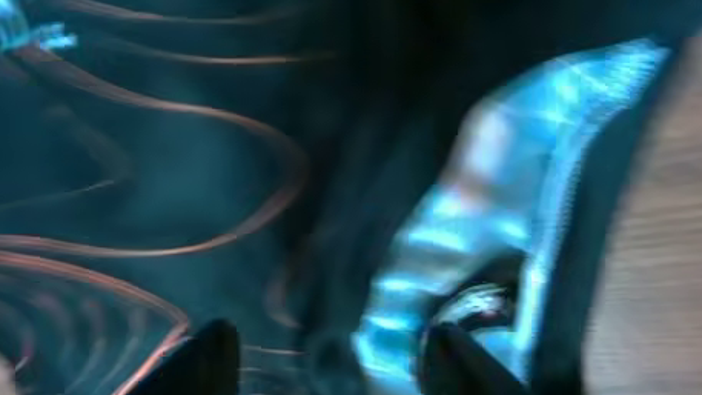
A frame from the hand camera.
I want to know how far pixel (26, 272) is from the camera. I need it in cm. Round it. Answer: About 18 centimetres.
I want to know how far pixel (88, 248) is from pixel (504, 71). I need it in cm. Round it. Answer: About 15 centimetres.
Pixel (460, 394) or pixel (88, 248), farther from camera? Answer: Pixel (88, 248).
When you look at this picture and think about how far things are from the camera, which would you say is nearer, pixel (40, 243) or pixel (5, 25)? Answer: Pixel (5, 25).
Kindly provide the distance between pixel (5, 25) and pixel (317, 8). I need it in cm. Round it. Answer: About 9 centimetres.
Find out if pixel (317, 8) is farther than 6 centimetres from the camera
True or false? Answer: True.
